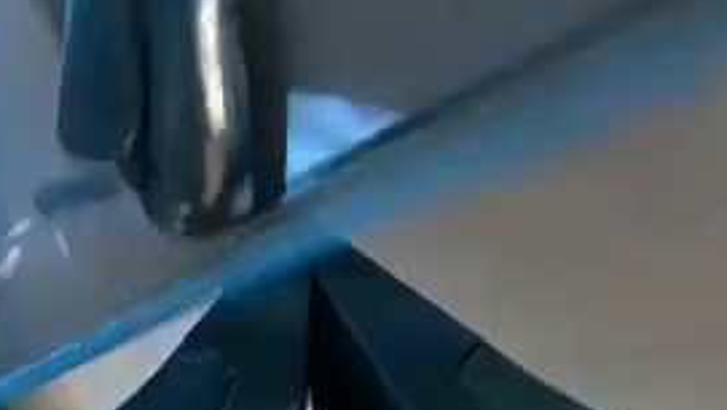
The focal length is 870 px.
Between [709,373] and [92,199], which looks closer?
[709,373]

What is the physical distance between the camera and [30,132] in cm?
16.0

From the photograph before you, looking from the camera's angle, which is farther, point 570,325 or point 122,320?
point 122,320

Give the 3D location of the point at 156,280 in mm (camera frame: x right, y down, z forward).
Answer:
(-37, 14, 155)

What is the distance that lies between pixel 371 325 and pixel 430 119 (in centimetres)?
6.4

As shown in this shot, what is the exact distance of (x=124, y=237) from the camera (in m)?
0.16

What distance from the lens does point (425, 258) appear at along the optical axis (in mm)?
142

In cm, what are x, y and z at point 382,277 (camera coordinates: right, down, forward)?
(0.2, 0.7, 9.2)

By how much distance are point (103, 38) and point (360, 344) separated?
0.09m

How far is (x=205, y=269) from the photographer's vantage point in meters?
0.15

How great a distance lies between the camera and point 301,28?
0.465 feet

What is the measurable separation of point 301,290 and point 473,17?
6.5 cm

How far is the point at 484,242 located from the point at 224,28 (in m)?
0.05

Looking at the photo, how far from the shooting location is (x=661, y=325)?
0.440 feet

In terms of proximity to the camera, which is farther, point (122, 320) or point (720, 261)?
point (122, 320)

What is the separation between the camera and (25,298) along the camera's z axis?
0.17 m

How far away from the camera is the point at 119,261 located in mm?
157

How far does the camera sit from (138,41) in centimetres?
14.0

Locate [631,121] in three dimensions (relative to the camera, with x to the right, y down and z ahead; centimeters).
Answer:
(3.8, -1.2, 13.2)

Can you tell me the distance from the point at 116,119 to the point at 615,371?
87mm
